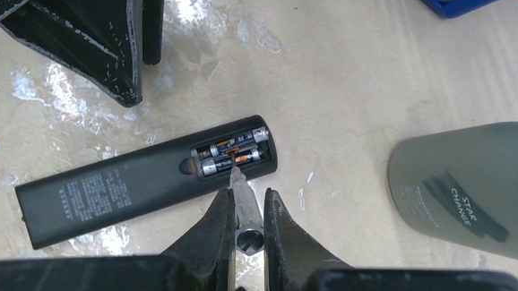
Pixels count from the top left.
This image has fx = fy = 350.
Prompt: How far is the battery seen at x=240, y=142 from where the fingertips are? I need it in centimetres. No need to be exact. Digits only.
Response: 11

